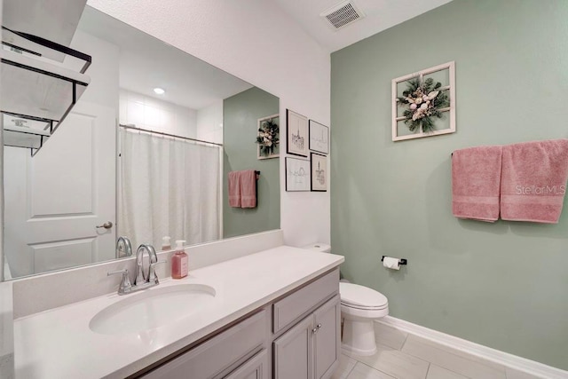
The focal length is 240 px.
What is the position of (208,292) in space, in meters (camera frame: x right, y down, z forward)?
(-0.34, 0.46, 1.07)

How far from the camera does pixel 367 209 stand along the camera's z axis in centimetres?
233

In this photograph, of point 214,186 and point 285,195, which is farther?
point 285,195

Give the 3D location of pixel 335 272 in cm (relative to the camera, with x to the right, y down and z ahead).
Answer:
(32, 52, 150)

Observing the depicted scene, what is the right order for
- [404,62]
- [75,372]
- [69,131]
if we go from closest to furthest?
[75,372] < [69,131] < [404,62]

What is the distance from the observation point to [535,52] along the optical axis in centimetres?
162

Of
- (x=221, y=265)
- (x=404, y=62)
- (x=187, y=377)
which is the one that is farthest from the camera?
(x=404, y=62)

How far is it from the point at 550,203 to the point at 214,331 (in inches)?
80.6

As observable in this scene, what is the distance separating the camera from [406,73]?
213cm

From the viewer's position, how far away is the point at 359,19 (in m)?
2.09

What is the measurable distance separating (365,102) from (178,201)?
195 centimetres

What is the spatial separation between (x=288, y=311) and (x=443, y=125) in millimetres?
1863

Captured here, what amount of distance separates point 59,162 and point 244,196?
0.97 meters

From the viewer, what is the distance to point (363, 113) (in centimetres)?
237

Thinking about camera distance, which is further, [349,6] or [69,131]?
[349,6]

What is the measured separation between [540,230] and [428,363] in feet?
3.88

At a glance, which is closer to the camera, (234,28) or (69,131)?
(69,131)

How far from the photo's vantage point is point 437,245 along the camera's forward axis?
77.8 inches

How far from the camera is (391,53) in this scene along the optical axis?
2.21 m

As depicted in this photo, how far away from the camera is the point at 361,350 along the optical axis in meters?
1.80

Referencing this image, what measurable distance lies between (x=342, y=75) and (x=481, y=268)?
6.95 ft

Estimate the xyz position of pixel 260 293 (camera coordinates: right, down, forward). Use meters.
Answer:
(-0.10, 0.43, 0.99)

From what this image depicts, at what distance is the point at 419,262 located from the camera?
6.75 feet
